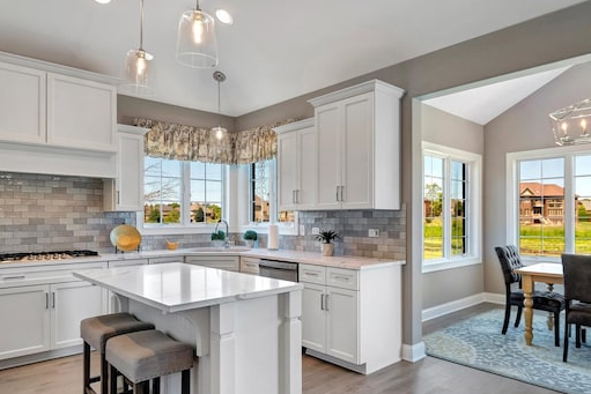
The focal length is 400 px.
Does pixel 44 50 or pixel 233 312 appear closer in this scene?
pixel 233 312

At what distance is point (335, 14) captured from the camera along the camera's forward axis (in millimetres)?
3778

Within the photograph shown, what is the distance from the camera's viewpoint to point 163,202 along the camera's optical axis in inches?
218

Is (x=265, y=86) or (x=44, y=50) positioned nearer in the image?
(x=44, y=50)

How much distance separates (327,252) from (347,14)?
7.73ft

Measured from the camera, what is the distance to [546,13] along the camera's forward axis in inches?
116

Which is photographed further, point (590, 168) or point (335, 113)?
point (590, 168)

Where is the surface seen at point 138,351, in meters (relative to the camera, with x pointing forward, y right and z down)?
(2.17, -0.84, 0.83)

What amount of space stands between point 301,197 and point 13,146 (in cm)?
287

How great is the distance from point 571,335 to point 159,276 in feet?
14.9

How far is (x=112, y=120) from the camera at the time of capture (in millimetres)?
4546

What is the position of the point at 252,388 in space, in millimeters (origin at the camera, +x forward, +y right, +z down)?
(2261, -242, 1102)

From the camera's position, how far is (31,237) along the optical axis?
4.47 m

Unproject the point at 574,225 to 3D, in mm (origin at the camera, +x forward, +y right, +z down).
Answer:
(5432, 3995, 413)

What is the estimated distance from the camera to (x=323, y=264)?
3.70m

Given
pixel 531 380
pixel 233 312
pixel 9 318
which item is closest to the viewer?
pixel 233 312

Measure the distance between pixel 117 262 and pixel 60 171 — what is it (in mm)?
1099

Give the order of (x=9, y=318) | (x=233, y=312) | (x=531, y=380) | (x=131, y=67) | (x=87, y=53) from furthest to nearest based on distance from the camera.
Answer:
(x=87, y=53), (x=9, y=318), (x=531, y=380), (x=131, y=67), (x=233, y=312)

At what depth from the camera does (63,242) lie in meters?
4.64

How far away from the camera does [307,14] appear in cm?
393

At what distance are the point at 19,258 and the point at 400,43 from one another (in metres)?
4.21

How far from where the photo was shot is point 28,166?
164 inches

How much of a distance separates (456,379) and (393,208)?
161 centimetres
